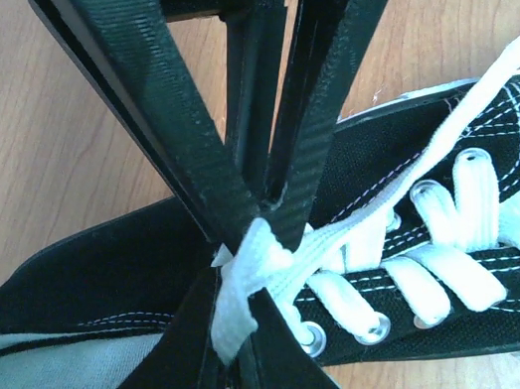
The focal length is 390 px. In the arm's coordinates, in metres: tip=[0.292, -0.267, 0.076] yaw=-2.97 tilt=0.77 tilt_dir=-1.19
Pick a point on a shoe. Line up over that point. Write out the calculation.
Shoe: at (420, 262)
Where the gripper would land: (229, 292)
Offset right in the image ≈ 0.049 m
Offset up in the image ≈ 0.007 m
Image right, in the arm's axes = (cos(yaw), sin(yaw)) = (cos(-2.97), sin(-2.97)) = (-0.985, -0.171)
Image up, in the arm's axes = (-sin(yaw), cos(yaw)) = (0.171, -0.985)
Move = offset right × image right + offset up × image up = 0.049 × (-0.985, -0.171) + 0.007 × (0.171, -0.985) = (-0.047, -0.015) m
Goal = tip + move = (0.292, -0.267) + (-0.047, -0.015) = (0.245, -0.282) m
Length of the move = √((-0.047)² + (-0.015)²) = 0.049 m
Lined up before the move (within 0.02 m)? 0.049 ≥ 0.02, so no
